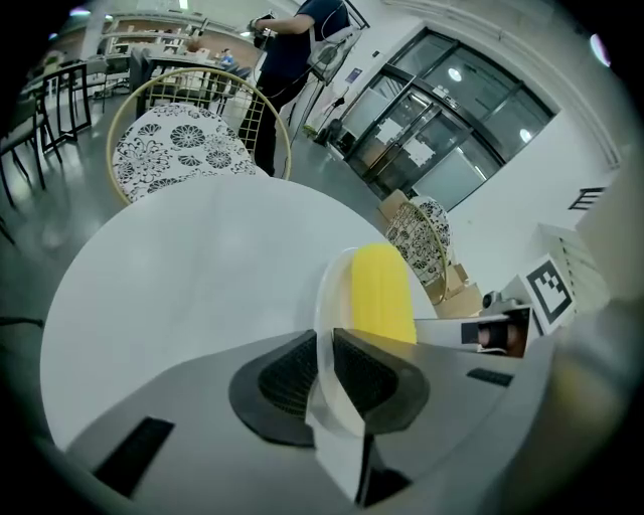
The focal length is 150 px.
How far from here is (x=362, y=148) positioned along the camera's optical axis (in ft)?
10.417

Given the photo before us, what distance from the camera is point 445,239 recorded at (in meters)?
0.452

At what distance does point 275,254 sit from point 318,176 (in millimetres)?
2411

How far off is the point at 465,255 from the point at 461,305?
0.964m

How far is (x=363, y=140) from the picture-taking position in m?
3.102

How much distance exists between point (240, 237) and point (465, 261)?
137.37 inches

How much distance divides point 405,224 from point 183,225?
73.9 cm

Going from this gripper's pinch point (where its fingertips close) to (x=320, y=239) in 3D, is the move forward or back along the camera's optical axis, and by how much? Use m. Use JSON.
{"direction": "forward", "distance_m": 0.074}

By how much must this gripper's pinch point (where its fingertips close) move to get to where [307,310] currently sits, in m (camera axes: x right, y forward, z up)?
(-0.023, 0.018, 0.007)

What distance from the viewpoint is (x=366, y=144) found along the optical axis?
3.097m

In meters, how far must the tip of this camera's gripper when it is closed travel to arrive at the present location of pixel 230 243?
0.108

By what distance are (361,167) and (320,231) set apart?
12.877 ft

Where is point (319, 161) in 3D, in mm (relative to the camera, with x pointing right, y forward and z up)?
(-93, 2551, 1774)

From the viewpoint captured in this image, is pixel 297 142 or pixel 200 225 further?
pixel 297 142

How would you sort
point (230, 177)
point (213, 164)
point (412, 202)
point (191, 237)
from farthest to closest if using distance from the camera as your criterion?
point (412, 202), point (213, 164), point (230, 177), point (191, 237)

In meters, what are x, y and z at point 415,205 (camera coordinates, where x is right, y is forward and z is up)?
(0.387, 0.579, 0.220)

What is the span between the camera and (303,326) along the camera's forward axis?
4.65 inches

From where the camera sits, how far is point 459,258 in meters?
2.346

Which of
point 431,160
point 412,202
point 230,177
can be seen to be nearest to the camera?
point 230,177

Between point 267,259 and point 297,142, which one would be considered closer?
point 267,259

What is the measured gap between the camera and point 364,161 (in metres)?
3.264

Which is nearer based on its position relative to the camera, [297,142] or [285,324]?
[285,324]

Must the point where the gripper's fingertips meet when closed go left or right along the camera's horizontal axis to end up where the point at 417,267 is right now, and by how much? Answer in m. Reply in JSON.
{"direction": "right", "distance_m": 0.374}

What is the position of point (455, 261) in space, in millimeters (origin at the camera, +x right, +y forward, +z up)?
(2398, 2292, -75)

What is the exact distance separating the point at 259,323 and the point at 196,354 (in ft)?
0.151

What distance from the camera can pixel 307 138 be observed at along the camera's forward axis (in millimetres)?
2981

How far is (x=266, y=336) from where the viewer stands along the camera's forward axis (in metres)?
0.098
